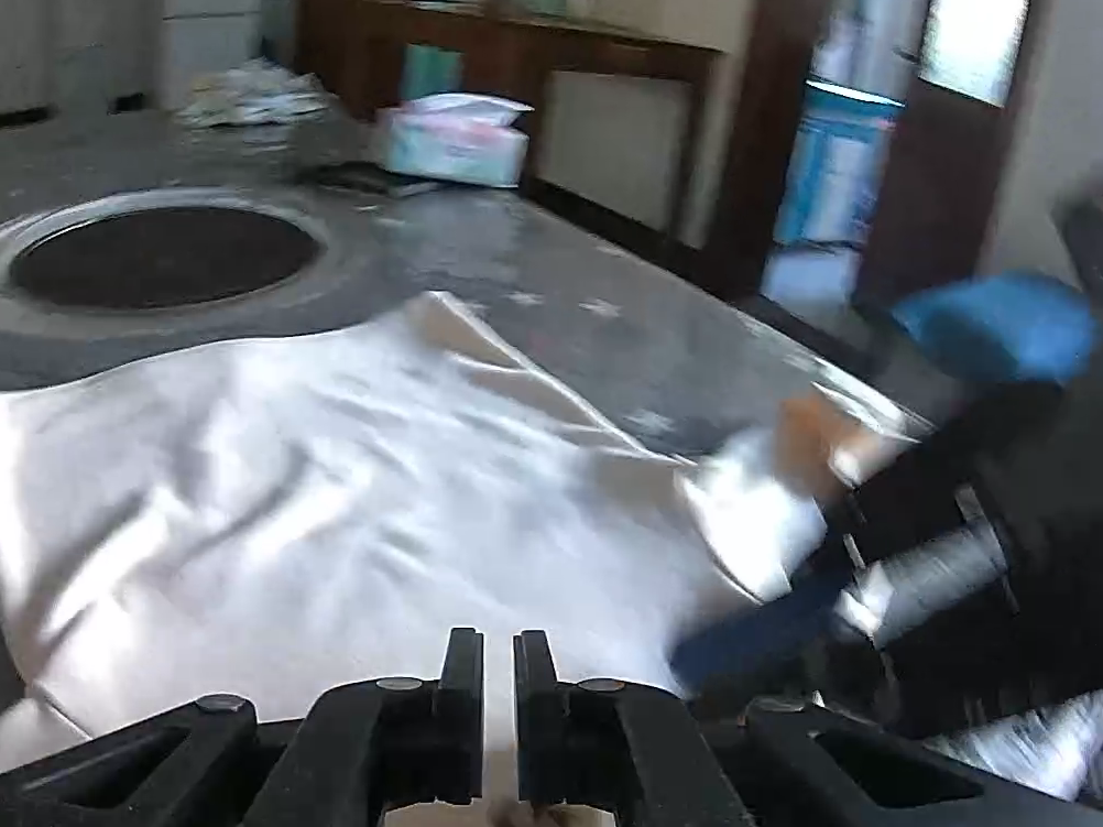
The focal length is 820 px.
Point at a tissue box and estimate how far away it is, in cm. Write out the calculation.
Position in the image: (445, 135)
Edge pixels: (378, 126), (525, 146)
Size in the image = √((525 - 378)² + (146 - 126)²) = 148 px
Actual size ≈ 14.1 cm
Depth = focal length · actual size / size in the image = 820 · 14.1 / 148 = 78.1 cm
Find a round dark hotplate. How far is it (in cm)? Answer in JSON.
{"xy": [145, 260], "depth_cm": 54.4}
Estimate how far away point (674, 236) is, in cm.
250.1
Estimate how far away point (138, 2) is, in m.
3.558
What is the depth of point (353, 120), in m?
1.011
